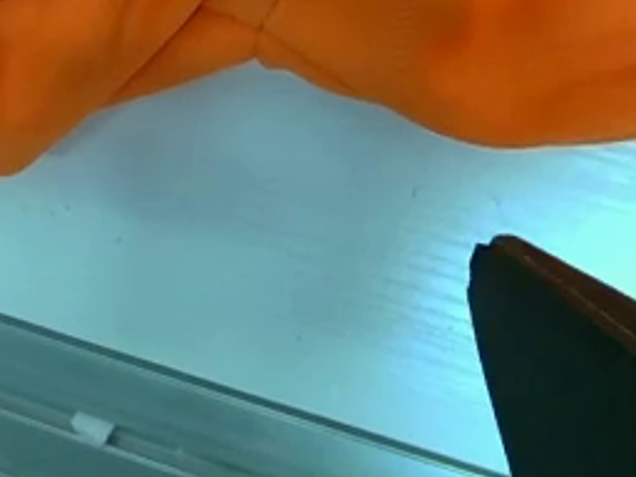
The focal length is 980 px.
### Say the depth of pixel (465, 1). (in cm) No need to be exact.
Depth: 21 cm.

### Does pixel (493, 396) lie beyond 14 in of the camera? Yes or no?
no

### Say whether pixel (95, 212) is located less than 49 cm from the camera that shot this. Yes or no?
yes

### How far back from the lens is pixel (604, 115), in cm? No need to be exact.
Estimated at 21 cm.

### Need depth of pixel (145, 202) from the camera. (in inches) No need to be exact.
Looks like 10 in.

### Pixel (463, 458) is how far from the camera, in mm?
271 mm or so.

